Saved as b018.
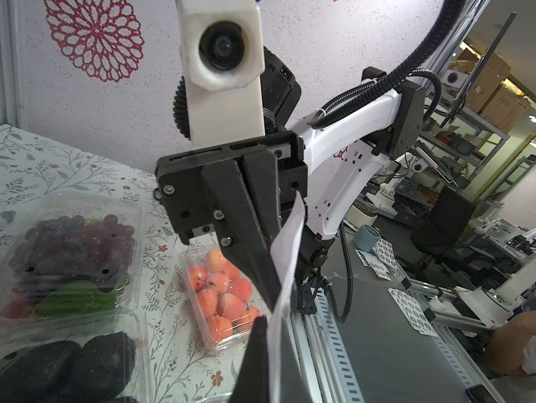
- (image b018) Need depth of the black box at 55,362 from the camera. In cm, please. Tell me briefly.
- 22.7 centimeters or so.
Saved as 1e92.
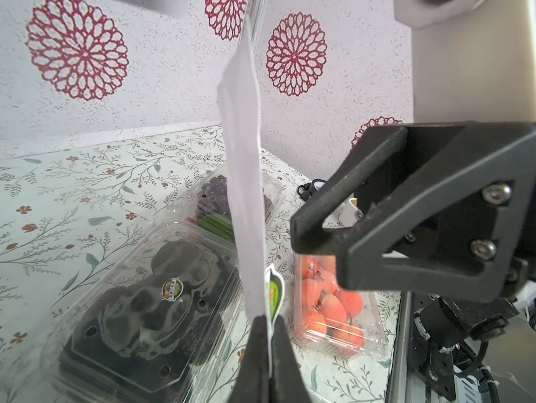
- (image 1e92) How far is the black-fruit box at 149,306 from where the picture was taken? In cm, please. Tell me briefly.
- Roughly 23.3 centimeters from the viewpoint.
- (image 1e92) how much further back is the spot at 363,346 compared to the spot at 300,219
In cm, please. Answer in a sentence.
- That's about 20.0 centimeters.
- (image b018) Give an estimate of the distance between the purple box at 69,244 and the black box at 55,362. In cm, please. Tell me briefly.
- approx 13.8 centimeters
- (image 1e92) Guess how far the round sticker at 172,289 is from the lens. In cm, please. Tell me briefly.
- About 24.4 centimeters from the camera.
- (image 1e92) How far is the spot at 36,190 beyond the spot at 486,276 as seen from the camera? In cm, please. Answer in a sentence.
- Depth difference is 29.4 centimeters.
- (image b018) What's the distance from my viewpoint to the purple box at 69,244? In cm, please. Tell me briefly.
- Roughly 30.8 centimeters.
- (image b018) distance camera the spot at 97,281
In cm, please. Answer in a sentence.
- It's 28.5 centimeters away.
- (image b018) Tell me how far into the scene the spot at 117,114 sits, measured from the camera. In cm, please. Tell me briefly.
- Roughly 63.1 centimeters.
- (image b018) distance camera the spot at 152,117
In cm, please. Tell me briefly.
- Estimated at 64.5 centimeters.
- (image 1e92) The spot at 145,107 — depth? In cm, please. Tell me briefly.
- Depth: 60.4 centimeters.
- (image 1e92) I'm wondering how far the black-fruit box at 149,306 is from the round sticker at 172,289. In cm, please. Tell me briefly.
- roughly 2.5 centimeters
